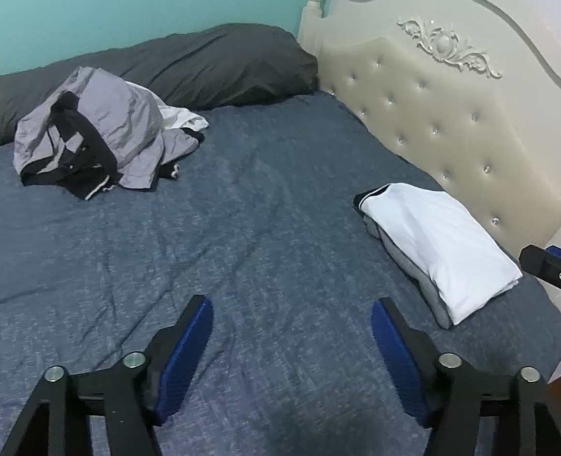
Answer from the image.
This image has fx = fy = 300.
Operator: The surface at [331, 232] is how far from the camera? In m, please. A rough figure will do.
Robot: 0.63
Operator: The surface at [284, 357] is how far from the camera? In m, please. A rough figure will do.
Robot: 0.42
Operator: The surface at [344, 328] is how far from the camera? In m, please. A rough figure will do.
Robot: 0.46
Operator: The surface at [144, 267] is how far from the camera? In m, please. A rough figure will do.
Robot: 0.49
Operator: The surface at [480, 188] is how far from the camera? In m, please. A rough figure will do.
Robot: 0.66
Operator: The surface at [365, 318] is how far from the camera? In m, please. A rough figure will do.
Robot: 0.48
